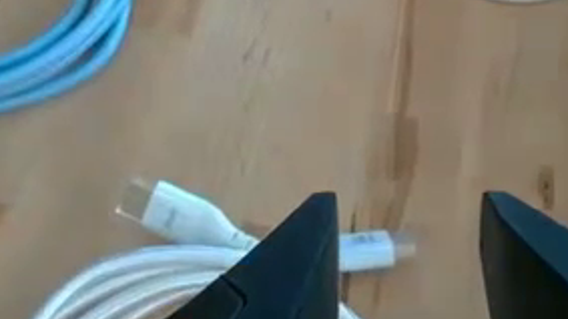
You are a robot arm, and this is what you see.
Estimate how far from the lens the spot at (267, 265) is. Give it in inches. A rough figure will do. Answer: 3 in
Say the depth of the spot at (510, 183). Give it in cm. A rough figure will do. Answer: 28 cm
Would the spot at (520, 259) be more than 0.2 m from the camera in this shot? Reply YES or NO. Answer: NO
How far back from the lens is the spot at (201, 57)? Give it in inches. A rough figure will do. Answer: 12 in
